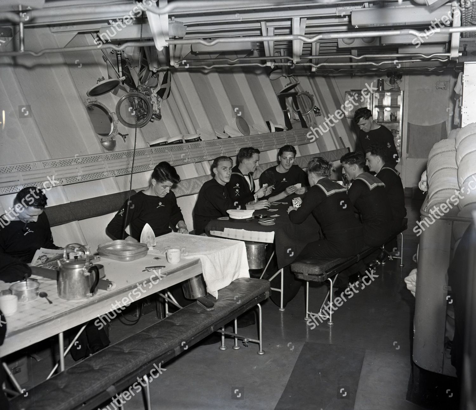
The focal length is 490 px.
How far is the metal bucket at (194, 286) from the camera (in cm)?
408.2
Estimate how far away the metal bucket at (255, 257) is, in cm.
513.3
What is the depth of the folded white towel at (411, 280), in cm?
434.8
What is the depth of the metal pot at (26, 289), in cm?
300.4
